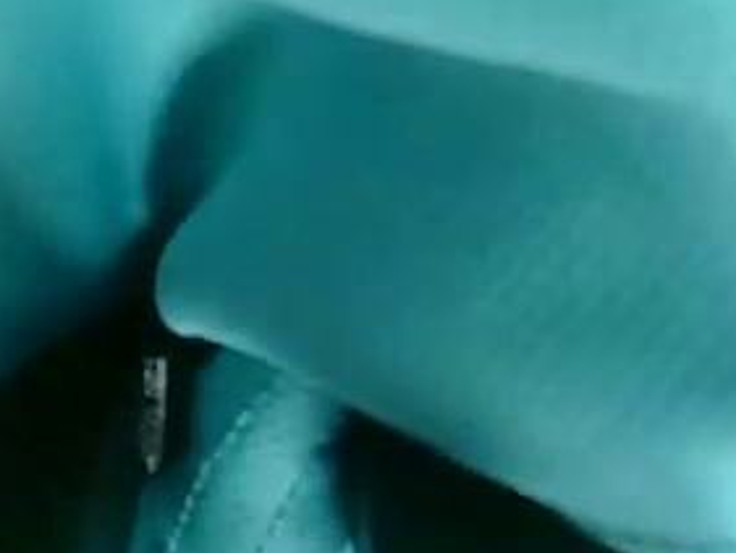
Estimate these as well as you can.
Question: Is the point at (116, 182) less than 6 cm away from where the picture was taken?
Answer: No.

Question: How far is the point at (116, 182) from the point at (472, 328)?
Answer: 4.1 cm.

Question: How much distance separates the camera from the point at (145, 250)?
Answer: 12.5 cm.

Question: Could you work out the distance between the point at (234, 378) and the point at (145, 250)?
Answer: 1.8 cm.

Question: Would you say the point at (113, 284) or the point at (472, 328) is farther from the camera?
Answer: The point at (113, 284).

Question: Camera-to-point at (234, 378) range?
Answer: 11.8 cm.

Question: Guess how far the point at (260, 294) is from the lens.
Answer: 11.1 cm.

